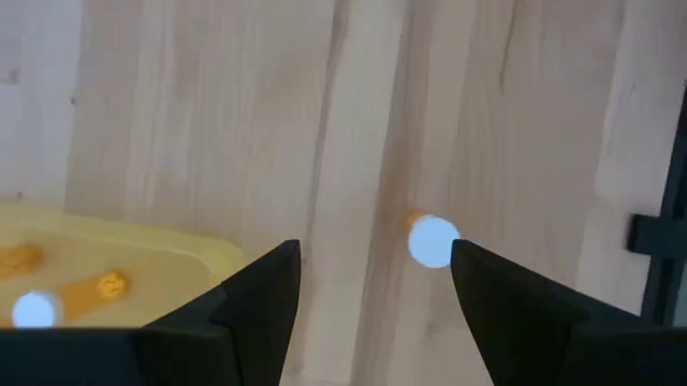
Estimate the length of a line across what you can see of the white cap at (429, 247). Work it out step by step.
Real span ≈ 2.6 cm
Opposite edges: (423, 265), (441, 218)
Span in the image = √((441 − 423)² + (265 − 218)²) = 50 px
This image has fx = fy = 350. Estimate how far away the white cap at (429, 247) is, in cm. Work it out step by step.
Depth = focal length × real span ÷ span in the image = 350 × 2.6 ÷ 50 = 18.2 cm
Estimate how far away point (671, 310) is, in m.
0.227
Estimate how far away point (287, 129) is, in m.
0.245
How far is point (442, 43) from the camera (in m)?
0.233
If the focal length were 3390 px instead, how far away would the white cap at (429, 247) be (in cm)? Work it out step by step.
Depth = focal length × real span ÷ span in the image = 3390 × 2.6 ÷ 50 = 176.3 cm
